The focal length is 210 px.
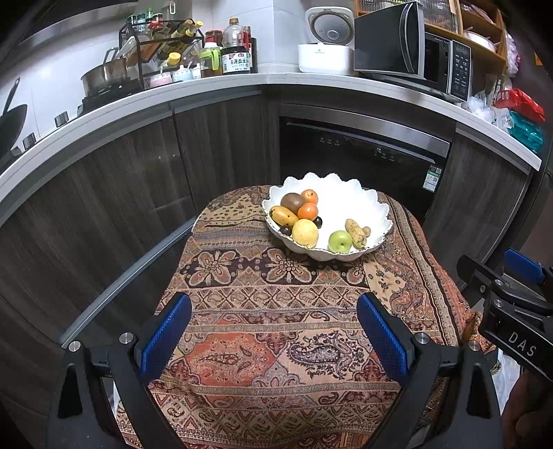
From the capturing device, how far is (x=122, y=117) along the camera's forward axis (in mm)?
308

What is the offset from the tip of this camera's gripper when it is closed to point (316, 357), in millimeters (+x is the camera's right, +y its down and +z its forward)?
(63, 146, 140)

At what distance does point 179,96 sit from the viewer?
383 mm

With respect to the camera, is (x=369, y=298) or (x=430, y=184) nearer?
(x=369, y=298)

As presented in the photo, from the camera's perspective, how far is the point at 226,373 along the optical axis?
256 millimetres

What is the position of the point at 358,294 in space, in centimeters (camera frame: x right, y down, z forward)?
(15.5, 10.8, 35.4)

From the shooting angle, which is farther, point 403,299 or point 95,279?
point 95,279

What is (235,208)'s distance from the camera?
557 millimetres

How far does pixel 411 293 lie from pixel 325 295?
17.6 centimetres

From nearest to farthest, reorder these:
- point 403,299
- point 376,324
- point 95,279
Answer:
point 376,324 < point 403,299 < point 95,279

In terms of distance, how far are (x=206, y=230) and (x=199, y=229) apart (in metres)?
0.020

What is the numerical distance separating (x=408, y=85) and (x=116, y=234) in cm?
105.1

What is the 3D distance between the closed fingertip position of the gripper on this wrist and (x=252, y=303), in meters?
0.236

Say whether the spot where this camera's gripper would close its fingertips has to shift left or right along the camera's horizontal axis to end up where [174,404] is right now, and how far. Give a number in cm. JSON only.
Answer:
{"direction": "left", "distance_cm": 12.6}

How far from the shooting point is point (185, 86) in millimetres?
380

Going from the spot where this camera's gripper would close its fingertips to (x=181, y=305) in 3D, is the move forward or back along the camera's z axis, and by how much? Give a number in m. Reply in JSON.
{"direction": "back", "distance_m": 0.033}

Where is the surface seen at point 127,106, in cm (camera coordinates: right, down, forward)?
(-29.2, -25.7, 29.1)

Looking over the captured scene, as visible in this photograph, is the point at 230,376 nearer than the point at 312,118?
Yes

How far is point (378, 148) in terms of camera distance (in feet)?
1.862

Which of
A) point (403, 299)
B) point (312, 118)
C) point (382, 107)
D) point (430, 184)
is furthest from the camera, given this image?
point (312, 118)

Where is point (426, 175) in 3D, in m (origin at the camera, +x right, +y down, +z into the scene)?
(0.474, -0.183, 0.516)

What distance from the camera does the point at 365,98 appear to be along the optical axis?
49.1 centimetres

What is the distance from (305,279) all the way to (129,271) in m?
0.449

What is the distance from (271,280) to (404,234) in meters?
0.354

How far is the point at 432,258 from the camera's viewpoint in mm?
397

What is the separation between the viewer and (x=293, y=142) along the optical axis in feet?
2.400

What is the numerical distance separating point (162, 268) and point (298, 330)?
449 mm
